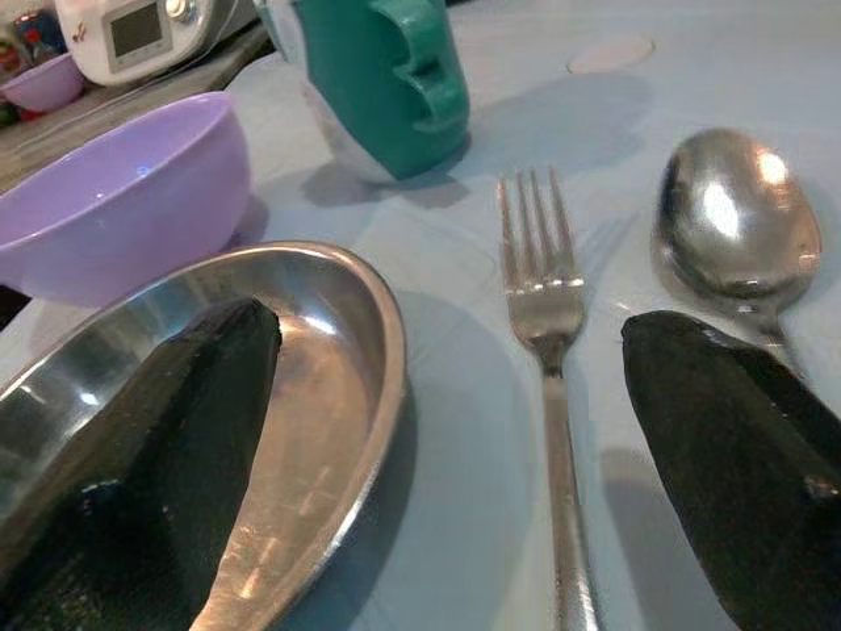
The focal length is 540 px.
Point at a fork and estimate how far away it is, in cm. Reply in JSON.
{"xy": [544, 309], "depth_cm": 16.3}
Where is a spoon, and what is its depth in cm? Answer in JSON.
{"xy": [732, 217], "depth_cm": 14.6}
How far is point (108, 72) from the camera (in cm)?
77.5
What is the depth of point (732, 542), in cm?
7.0
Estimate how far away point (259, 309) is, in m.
0.095
